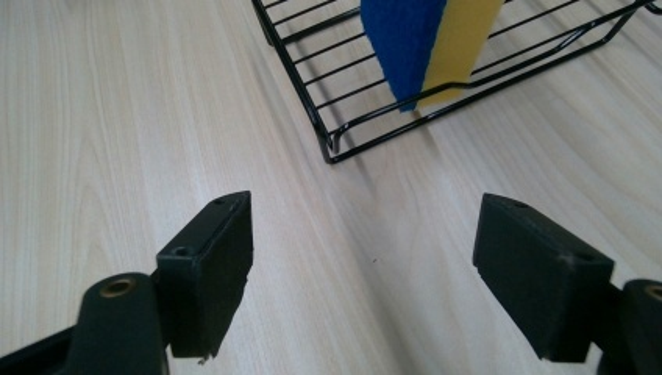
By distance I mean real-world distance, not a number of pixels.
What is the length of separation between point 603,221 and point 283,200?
0.572ft

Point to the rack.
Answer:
(328, 133)

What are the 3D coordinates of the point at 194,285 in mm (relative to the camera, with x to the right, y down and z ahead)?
(-27, 19, 66)

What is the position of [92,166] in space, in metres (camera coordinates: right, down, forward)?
(-0.162, -0.015, 0.230)

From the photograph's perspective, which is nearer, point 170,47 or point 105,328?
point 105,328

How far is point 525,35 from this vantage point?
0.740ft

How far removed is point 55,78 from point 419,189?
0.958 feet

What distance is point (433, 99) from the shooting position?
0.167m

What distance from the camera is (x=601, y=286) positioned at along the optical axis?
65 millimetres

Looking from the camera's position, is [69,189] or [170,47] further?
[170,47]

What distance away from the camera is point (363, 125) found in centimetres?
21.5

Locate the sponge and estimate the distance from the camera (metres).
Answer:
(425,42), 0.131 metres

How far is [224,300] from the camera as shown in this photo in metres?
0.078

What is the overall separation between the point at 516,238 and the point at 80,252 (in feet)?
0.773

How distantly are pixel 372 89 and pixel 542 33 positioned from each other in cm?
12.1

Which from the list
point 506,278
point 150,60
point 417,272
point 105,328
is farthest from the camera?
point 150,60

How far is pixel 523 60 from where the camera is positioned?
0.718 feet

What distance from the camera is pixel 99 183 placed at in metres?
0.224

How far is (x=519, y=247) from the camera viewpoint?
0.261 feet
